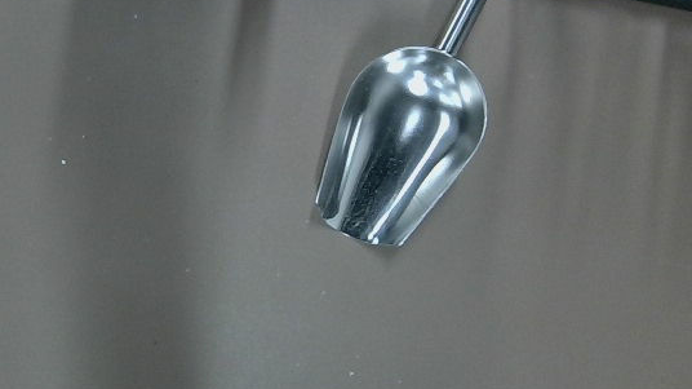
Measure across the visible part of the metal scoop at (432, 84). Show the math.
True size ≈ 8.5 cm
Endpoints: (389, 53), (485, 123)
Size in pixels = √((485 − 389)² + (123 − 53)²) = 119 px
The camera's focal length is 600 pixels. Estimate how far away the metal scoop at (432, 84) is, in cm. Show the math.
Distance = focal length × true size / size in pixels = 600 × 8.5 / 119 = 42.9 cm
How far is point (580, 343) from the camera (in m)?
0.453
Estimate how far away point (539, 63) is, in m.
0.455
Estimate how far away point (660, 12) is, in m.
0.461
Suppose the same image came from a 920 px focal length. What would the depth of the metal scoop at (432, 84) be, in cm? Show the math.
Distance = focal length × true size / size in pixels = 920 × 8.5 / 119 = 65.7 cm
